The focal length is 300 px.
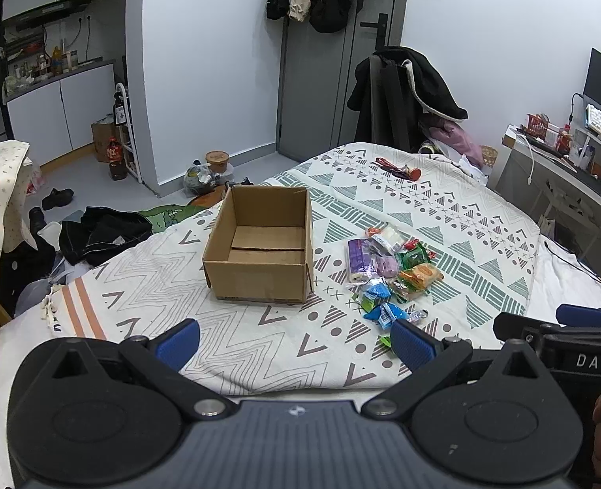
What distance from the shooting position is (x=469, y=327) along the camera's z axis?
42.3cm

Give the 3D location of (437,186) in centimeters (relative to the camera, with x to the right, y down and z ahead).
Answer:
(41.4, -17.6, 81.0)

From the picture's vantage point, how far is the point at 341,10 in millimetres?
1147

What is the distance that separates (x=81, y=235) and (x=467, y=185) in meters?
1.39

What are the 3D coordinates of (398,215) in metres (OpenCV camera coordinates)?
(0.231, -0.069, 0.668)

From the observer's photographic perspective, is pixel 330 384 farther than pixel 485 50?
No

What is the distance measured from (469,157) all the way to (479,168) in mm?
99

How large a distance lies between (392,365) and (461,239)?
0.39m

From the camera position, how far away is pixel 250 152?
6.034 feet

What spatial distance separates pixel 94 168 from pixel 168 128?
890mm

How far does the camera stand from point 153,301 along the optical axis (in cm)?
43.6

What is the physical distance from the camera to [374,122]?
102.6cm

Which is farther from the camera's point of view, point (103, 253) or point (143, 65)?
point (143, 65)

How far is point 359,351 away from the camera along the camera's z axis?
39.0cm

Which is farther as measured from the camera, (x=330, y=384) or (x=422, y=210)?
(x=422, y=210)

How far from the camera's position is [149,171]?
1.44 m

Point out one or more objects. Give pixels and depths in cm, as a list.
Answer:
- cardboard box (259, 248): 55.0 cm
- bed (476, 224): 66.7 cm

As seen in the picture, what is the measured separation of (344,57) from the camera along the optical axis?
1.36m
